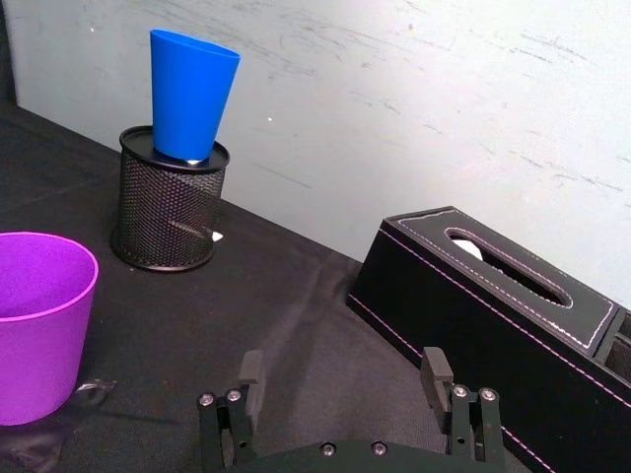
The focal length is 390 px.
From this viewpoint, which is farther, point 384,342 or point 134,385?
point 384,342

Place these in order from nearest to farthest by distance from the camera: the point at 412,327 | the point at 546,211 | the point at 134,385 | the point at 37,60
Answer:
the point at 134,385
the point at 412,327
the point at 546,211
the point at 37,60

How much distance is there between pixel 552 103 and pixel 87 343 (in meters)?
0.620

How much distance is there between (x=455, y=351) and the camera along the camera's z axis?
29.5 centimetres

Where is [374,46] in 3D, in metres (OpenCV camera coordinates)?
(0.091, -0.293, 0.593)

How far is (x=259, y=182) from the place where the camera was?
75.7 centimetres

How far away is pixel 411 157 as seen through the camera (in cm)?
63.7

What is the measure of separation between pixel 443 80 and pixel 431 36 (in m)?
0.063

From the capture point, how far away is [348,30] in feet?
1.959

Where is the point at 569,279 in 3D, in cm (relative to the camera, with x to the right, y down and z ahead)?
(23.4, 3.9, 35.4)

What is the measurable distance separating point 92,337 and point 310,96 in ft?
1.730

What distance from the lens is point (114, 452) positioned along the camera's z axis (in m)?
0.196

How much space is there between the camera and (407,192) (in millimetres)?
662

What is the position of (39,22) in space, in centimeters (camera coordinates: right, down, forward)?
(-56.6, -44.3, 79.3)

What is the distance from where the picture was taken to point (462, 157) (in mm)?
610

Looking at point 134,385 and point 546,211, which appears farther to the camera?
point 546,211

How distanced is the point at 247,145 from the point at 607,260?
0.633 metres

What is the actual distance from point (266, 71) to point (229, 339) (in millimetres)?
527

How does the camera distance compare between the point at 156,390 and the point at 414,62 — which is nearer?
the point at 156,390

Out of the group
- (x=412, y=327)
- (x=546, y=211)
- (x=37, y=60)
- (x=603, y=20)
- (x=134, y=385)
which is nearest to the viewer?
(x=134, y=385)

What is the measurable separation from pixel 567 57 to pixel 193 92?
511 mm

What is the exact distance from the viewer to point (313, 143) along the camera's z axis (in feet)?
2.253

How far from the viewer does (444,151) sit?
616 mm
